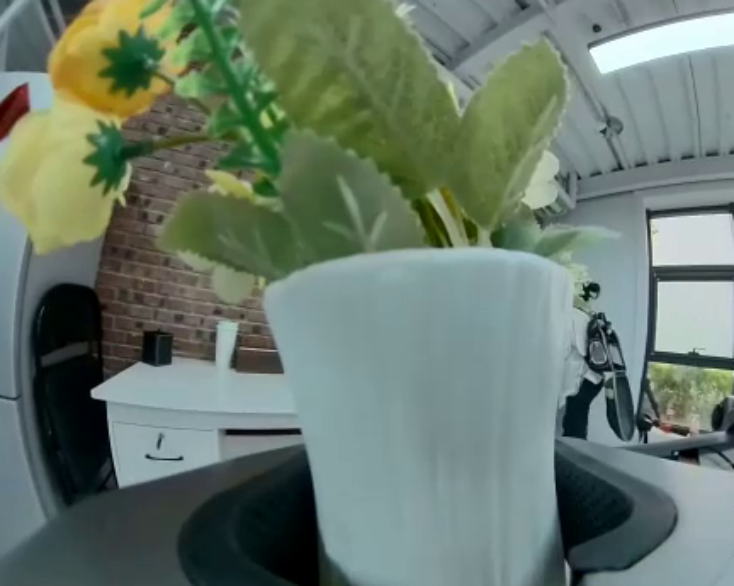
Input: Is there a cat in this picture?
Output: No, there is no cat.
Input: Camera distance of the white ribbed vase at pixel (432,452)?
Output: 5cm
Input: How far does the spot at (367,388) lie from the point of view of this shot?
Output: 5cm
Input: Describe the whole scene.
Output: A white vase holding green leaves and yellow and orange flowers fills the foreground, with dark gripper parts around its base. Behind it are a white desk, a brick wall and a black chair on the left. On the right there is a window with greenery outside, under a white ceiling with a bright light.
Input: Taking 440cm as the threshold, is the spot at (605,213) beyond it from the camera?
Output: no
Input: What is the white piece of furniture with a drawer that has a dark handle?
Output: It is a white desk standing near the brick wall.
